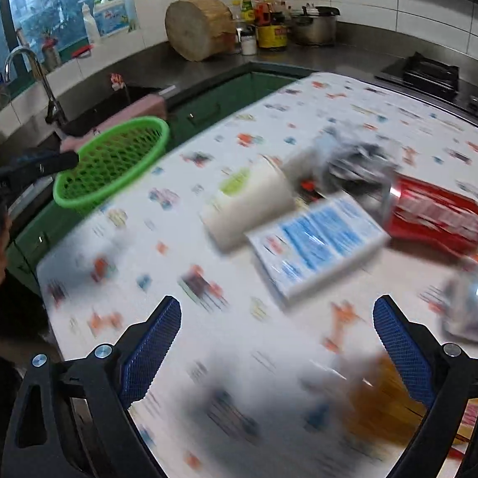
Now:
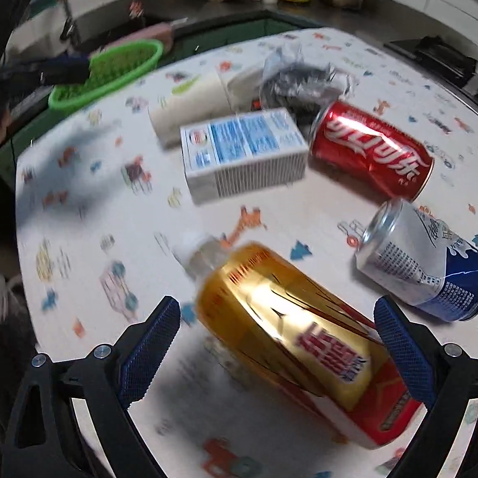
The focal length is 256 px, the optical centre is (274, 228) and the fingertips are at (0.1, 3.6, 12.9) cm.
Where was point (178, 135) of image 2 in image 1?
[243, 240]
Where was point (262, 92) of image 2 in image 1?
[319, 178]
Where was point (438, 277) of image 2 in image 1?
out of view
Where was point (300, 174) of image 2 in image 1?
[376, 256]
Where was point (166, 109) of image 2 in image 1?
[223, 213]
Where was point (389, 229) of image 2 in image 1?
out of view
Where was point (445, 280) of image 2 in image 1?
out of view
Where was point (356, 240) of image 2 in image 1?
[437, 305]
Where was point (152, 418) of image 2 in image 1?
out of view
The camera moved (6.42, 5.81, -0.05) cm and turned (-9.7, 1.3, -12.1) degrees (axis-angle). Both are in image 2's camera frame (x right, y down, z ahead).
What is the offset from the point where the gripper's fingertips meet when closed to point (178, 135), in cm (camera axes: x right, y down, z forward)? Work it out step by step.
In image 1: (243, 240)
Lens distortion: too large to triangulate
Depth ≈ 24.1 cm
Right of the camera ≈ -10.0 cm
Down from the camera ≈ -9.7 cm
From the fingertips = (right, down, depth) - fingertips = (-10.0, -9.7, 24.1) - (0.1, 3.6, 12.9) = (-10.1, -13.3, 11.2) cm
Is that point where the fingertips would close? no
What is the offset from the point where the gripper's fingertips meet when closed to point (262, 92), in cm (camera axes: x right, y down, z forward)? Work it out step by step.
In image 1: (319, 178)
Lens distortion: large, but it has little effect on this depth
Corrected for the turn = (319, 178) rotated by (9.7, -1.3, 12.1) degrees = (330, 142)
Shift in x = 330 - 262 = 68 px
Pixels from centre = 330 - 274 = 56 px
Depth = (focal length · move right - pixels from centre · move ahead) / shift = (256 · 6.42 - 56 · (-0.05)) / 68 = (1643.52 - (-2.8)) / 68 = 1646.32 / 68 = 24.2 cm
Right of the camera ≈ -1.4 cm
Down from the camera ≈ -14.4 cm
From the fingertips = (right, down, depth) - fingertips = (-1.4, -14.4, 24.2) - (0.1, 3.6, 12.9) = (-1.5, -18.0, 11.3) cm
Is that point where the fingertips would close? no
